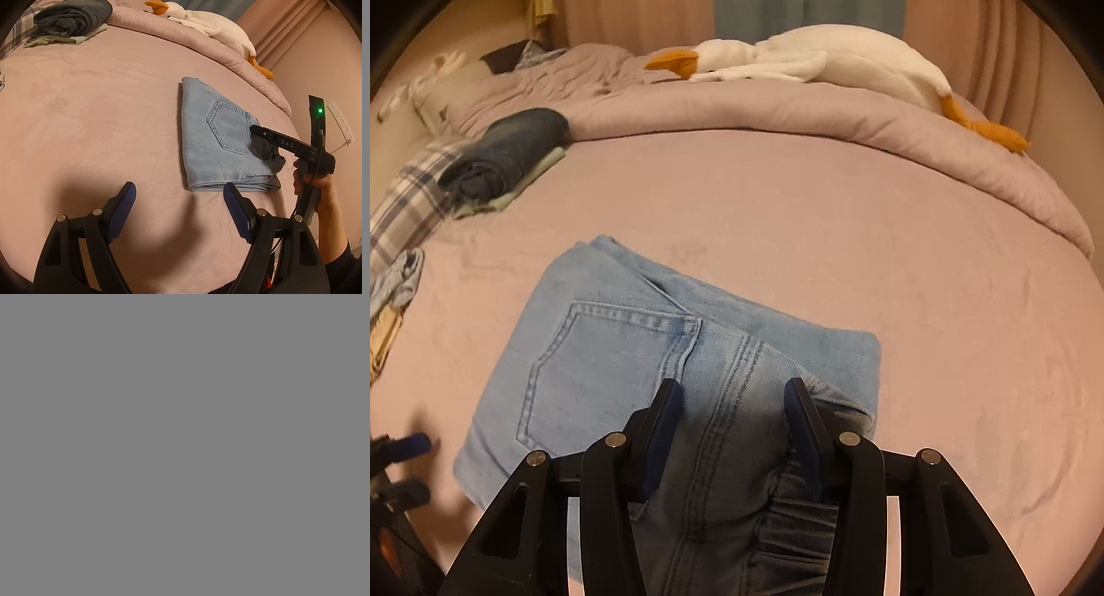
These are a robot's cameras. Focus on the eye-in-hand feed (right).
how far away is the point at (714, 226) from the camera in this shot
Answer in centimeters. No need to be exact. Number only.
24

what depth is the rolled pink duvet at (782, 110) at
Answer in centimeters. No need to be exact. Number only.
34

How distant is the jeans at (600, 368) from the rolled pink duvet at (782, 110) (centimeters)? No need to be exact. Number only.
41

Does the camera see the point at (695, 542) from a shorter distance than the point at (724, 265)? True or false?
True.

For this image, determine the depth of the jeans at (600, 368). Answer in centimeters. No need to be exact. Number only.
13

